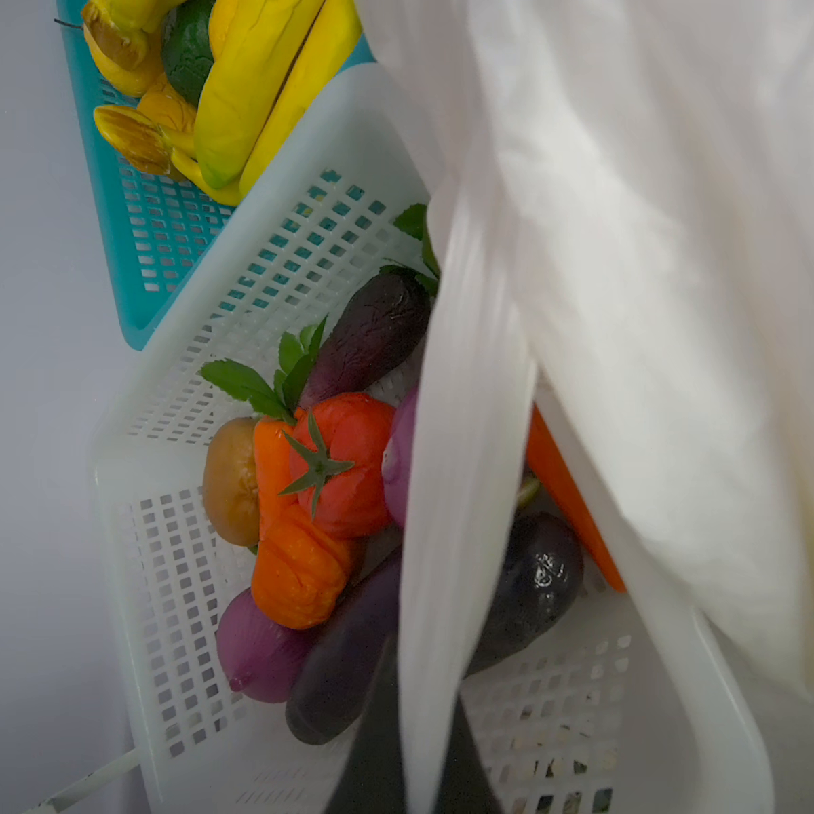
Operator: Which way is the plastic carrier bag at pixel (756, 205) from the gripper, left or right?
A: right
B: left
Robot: A
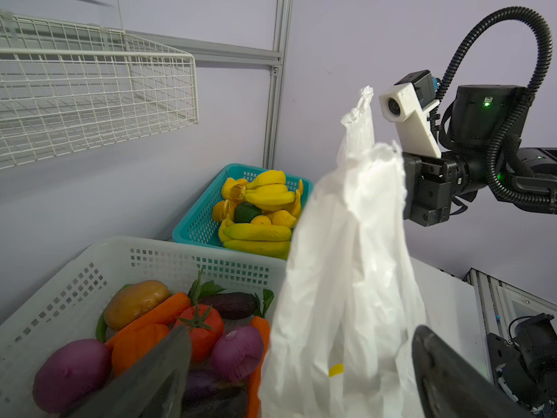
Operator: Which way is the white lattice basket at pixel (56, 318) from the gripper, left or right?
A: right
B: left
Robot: B
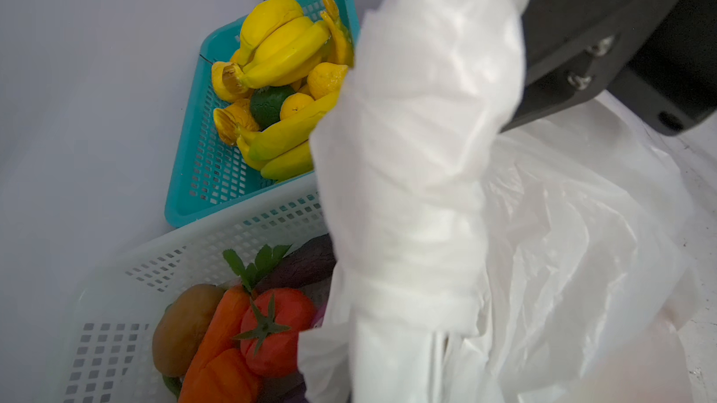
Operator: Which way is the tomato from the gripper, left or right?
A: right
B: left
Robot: B
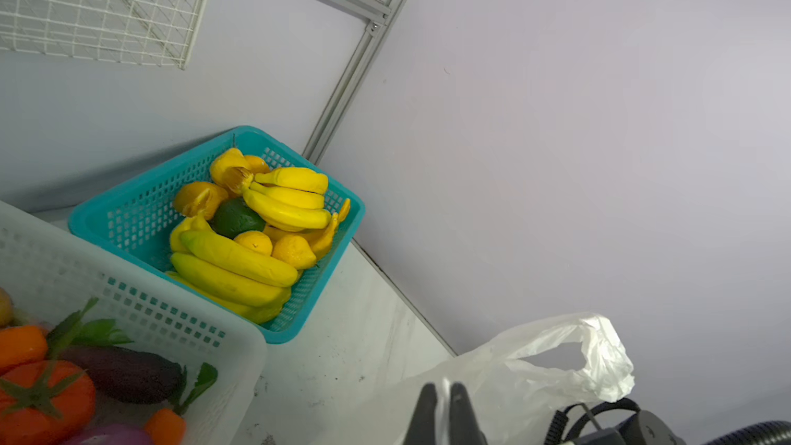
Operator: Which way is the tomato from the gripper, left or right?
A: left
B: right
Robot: A
